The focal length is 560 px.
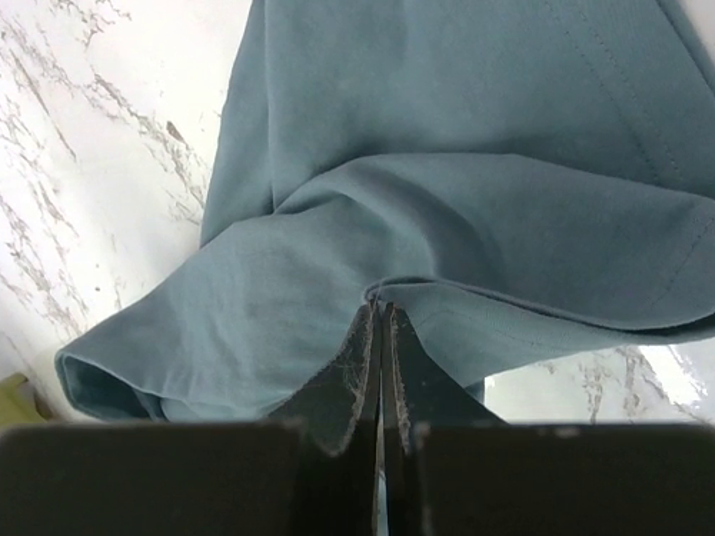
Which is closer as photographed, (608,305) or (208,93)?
(608,305)

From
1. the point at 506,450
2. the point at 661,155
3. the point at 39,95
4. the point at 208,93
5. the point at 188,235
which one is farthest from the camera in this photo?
the point at 39,95

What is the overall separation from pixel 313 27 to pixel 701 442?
0.655 feet

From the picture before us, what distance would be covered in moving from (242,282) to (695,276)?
179mm

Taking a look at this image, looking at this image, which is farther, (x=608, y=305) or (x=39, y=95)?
(x=39, y=95)

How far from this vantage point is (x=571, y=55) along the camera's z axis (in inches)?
6.34

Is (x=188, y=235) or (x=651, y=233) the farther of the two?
(x=188, y=235)

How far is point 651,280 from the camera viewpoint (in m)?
0.16

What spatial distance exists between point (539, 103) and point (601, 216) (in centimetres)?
4.1

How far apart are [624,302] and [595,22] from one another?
0.08 m

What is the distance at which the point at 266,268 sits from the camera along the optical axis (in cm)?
24.5

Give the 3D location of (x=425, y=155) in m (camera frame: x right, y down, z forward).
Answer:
(0.024, -0.040, 0.196)

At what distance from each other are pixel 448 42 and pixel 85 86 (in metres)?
0.25

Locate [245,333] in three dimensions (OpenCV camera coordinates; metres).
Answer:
(-0.051, 0.030, 0.264)

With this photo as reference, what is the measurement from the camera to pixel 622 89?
15.5 cm

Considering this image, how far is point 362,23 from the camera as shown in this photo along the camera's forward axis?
19.6 centimetres

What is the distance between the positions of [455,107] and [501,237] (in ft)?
0.16

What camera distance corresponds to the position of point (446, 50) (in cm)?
18.3

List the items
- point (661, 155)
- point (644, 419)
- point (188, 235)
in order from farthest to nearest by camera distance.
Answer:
point (188, 235)
point (644, 419)
point (661, 155)

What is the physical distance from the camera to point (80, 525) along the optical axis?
0.03 m

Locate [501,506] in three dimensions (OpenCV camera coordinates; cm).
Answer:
(0.8, 1.3, 3.1)

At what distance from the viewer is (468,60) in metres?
0.18

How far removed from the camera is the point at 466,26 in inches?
6.93
